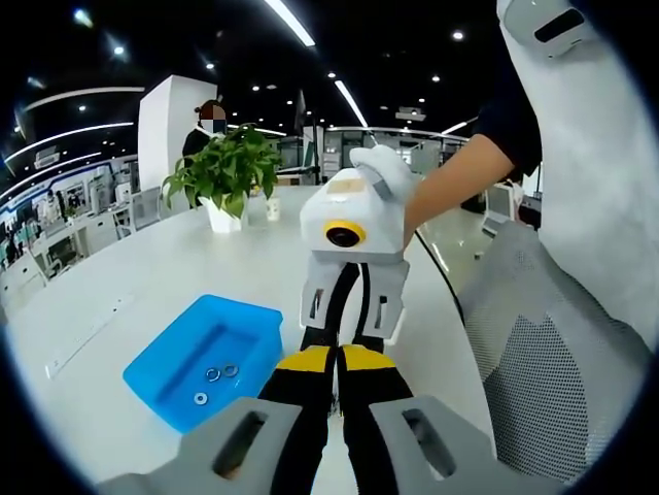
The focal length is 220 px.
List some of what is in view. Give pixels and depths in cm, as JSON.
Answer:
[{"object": "potted plant", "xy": [224, 175], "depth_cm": 53.4}]

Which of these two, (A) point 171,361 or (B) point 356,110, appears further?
(B) point 356,110

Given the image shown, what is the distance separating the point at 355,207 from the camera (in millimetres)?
131

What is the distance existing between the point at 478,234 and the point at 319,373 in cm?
398.6

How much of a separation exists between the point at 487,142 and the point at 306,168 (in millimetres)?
1882

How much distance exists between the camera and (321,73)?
2.95 m

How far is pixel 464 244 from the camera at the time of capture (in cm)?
271.6

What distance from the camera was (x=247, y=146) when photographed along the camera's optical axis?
574mm

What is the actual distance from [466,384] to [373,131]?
5.95 meters

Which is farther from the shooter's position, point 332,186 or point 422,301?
point 422,301

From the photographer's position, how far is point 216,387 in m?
0.17

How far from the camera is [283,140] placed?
16.262 ft

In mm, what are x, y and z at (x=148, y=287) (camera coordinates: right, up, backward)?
(-397, -82, -336)

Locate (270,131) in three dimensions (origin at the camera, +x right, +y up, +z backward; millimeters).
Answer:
(-1626, 2981, -4813)

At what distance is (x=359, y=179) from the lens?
0.463 ft

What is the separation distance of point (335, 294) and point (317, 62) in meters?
3.85

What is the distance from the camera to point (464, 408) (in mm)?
147
